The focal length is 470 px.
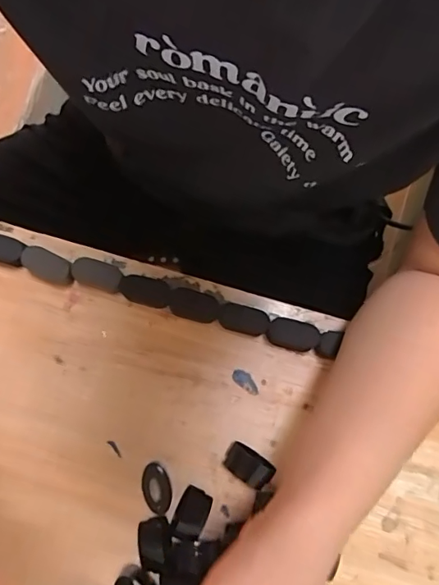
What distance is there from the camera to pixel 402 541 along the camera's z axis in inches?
12.76

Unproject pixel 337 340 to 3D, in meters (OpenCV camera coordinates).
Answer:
(0.086, 0.035, 0.342)

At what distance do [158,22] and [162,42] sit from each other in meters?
0.013

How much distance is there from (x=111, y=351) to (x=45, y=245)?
99mm

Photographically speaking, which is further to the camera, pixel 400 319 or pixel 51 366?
pixel 51 366

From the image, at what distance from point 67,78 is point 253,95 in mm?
119

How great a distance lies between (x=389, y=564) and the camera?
12.68 inches

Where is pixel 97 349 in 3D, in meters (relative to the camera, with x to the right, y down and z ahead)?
(-0.091, 0.042, 0.346)

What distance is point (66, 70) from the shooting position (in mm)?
285

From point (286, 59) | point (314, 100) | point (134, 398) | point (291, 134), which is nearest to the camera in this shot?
point (286, 59)

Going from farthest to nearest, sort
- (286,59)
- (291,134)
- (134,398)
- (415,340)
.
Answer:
(134,398)
(291,134)
(415,340)
(286,59)

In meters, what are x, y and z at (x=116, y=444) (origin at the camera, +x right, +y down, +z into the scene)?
(-0.073, 0.108, 0.333)

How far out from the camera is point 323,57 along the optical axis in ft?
0.690

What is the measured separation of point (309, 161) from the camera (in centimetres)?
30.7

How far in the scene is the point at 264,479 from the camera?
323mm

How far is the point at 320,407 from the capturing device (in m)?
0.271

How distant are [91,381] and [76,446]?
46mm

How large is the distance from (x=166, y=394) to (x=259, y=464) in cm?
8.3

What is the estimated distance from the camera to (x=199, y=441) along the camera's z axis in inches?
13.19

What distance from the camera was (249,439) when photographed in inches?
13.16

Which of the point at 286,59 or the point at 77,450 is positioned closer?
the point at 286,59

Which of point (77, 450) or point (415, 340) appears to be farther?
point (77, 450)

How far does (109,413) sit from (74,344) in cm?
5.7
